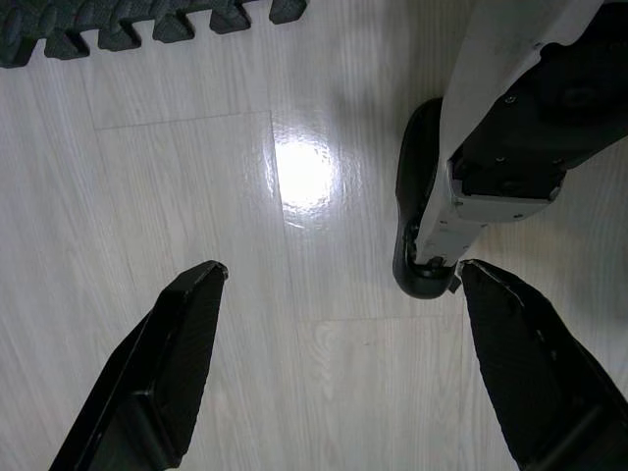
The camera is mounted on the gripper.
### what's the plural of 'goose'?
geese

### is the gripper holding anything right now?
it doesn't look like it's gripping anything, though the right fingertip is right next to, and maybe touching, the white and black part.

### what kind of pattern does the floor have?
it has a streaky wood grain look with thin seams between the planks.

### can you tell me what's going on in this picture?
two black gripper fingers are spread open over a pale floor, with a white and black jointed mechanical part on the right and the toothed edge of a dark mat at the top left.

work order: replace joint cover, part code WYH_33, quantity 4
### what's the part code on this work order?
WYH_33

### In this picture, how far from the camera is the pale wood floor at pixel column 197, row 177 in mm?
488

